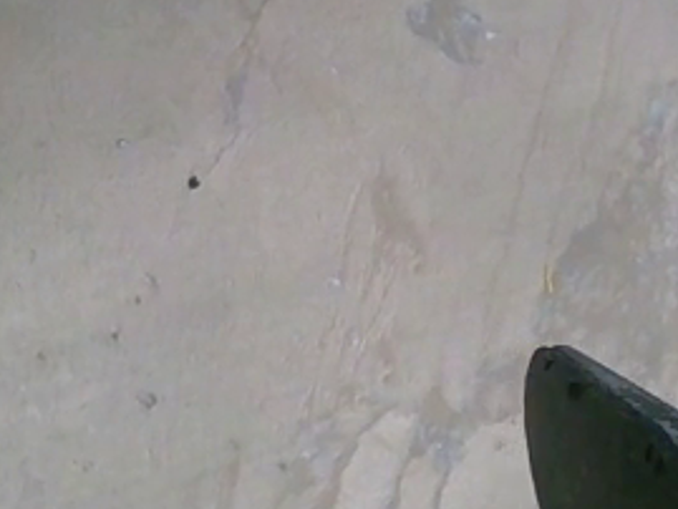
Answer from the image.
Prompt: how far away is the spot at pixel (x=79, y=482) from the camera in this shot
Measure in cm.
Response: 26.3 cm

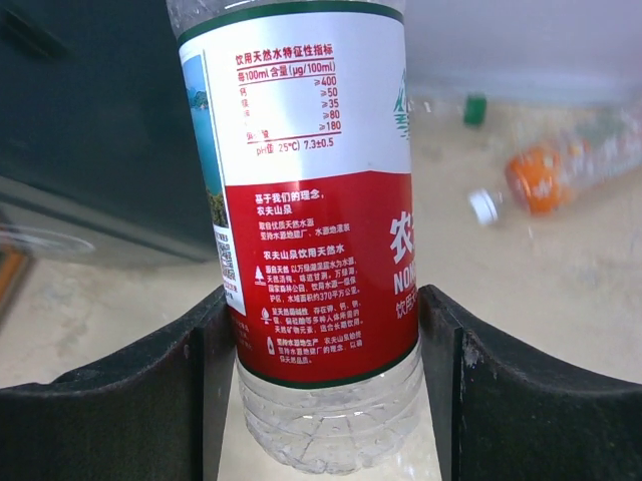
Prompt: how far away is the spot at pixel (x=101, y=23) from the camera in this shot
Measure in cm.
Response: 29.4 cm

